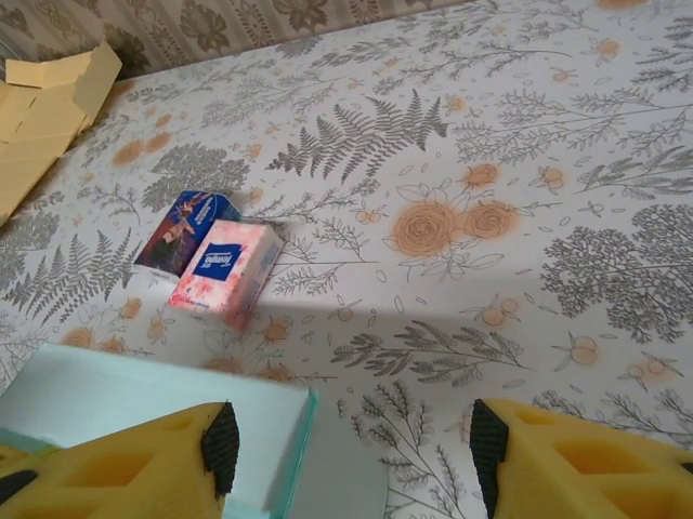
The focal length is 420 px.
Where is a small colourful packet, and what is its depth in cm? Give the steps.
Location: (220, 285)
Opposite edges: (207, 312), (248, 224)
Size in the image = √((248 - 207)² + (312 - 224)²) = 97 px
True size ≈ 6.8 cm
Distance from the camera = focal length · true size / size in the image = 420 · 6.8 / 97 = 29.4 cm
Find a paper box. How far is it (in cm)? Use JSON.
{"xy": [51, 100], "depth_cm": 60.2}
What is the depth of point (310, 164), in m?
0.358
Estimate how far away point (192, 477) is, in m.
0.069
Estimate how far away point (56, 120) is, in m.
0.566
